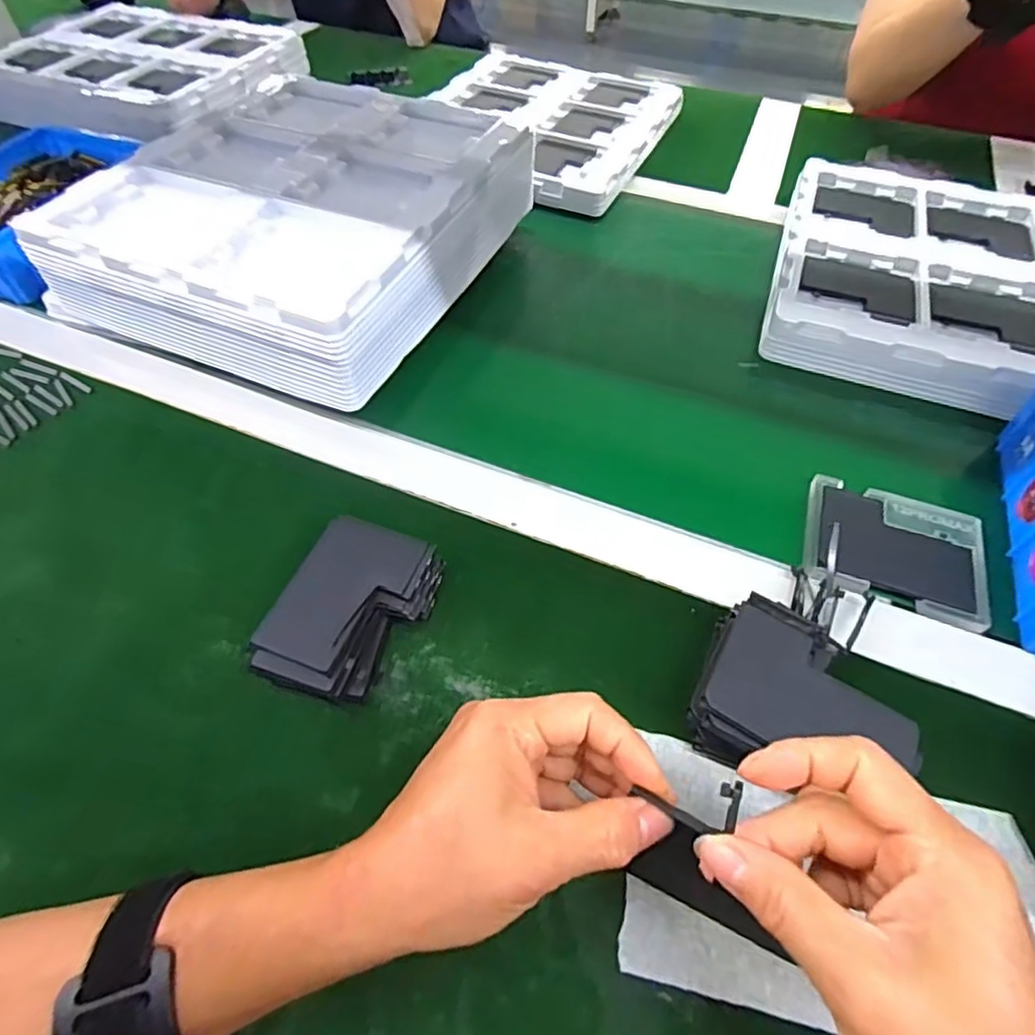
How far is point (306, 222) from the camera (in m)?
0.49
